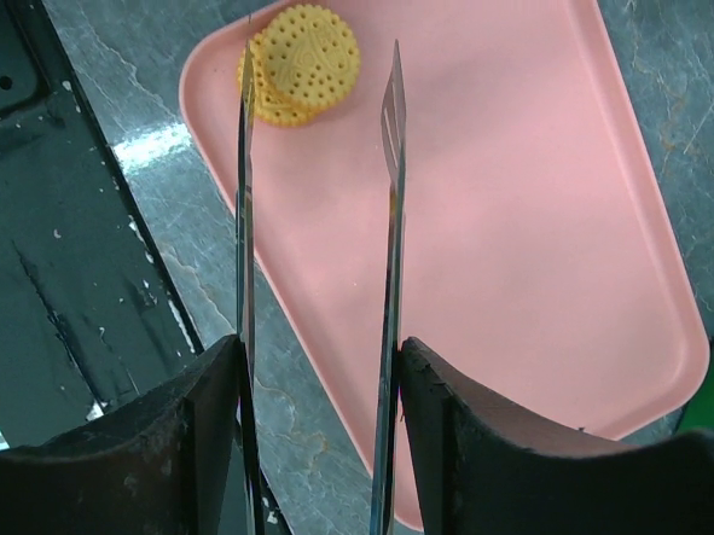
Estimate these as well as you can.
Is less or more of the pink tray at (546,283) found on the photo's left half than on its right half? less
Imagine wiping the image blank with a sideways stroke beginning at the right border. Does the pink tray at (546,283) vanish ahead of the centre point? yes
